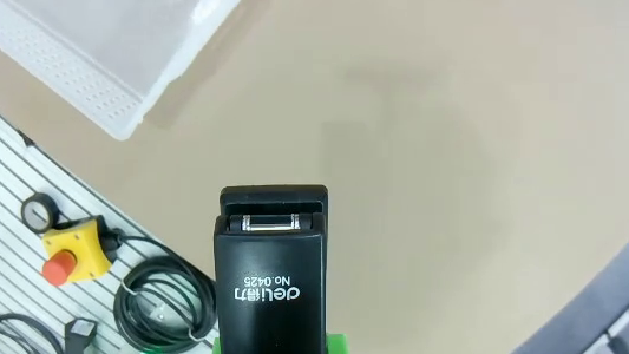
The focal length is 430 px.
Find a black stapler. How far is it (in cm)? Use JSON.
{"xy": [272, 353], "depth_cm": 10.1}
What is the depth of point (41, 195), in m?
0.55
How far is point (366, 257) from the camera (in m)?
0.43
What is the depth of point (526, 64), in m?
0.33
